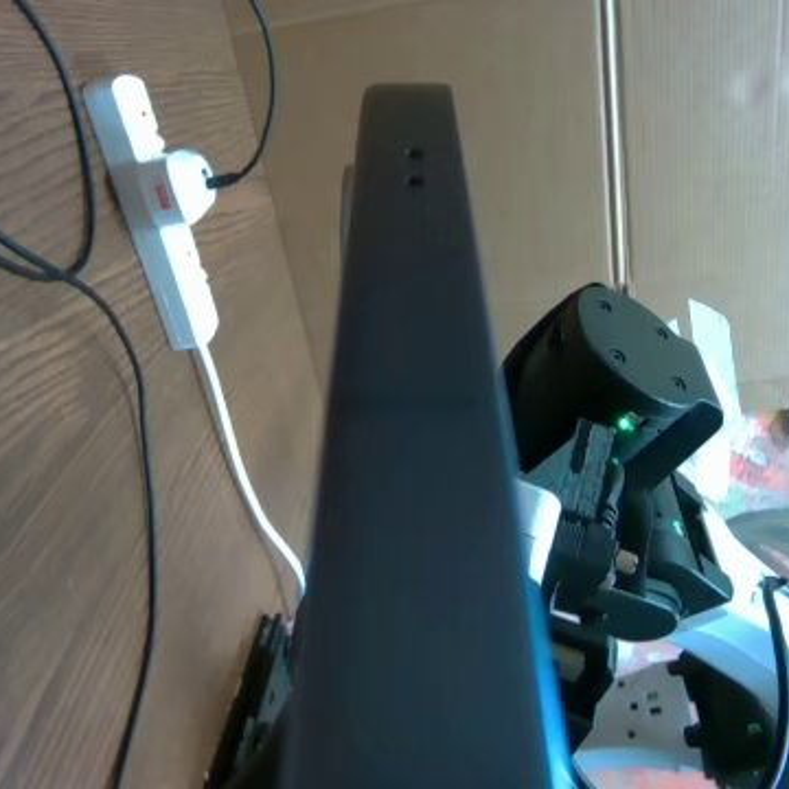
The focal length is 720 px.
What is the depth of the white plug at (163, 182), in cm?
54.1
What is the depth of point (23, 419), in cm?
38.9
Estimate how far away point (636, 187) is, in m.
0.89
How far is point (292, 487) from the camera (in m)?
0.84
